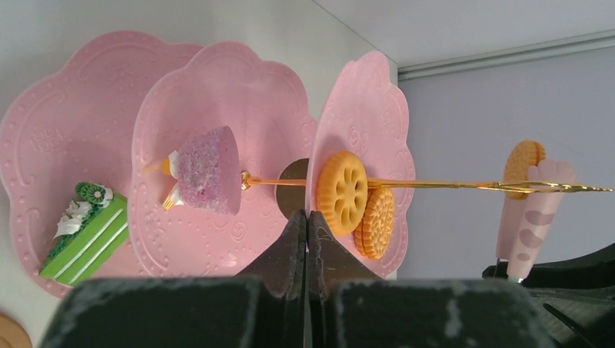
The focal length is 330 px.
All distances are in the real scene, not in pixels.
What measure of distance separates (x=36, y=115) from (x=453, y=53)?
31.03 inches

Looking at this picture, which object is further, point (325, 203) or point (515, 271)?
point (515, 271)

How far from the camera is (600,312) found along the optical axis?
0.787ft

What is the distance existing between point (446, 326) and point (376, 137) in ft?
0.551

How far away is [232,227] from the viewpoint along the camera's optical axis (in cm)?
25.8

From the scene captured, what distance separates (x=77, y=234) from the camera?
231 millimetres

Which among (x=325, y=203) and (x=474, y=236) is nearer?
(x=325, y=203)

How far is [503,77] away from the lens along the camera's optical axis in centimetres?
75.1

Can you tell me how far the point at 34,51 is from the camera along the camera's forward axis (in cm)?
23.5

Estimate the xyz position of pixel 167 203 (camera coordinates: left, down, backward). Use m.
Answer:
(0.086, 0.018, -0.204)

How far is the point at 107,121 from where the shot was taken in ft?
0.877

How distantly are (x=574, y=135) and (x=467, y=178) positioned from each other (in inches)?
8.95

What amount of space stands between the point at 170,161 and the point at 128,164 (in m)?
0.110

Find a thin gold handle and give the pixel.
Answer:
(446, 184)

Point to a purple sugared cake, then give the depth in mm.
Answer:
(207,172), 201 mm

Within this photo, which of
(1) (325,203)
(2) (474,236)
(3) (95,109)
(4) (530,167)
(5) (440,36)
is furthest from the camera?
(2) (474,236)

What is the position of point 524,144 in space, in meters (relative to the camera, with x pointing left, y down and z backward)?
(-0.167, -0.023, -0.250)

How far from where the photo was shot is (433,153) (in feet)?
2.771

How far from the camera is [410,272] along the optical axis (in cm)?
88.1

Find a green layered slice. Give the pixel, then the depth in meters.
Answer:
(88, 233), 0.233 meters
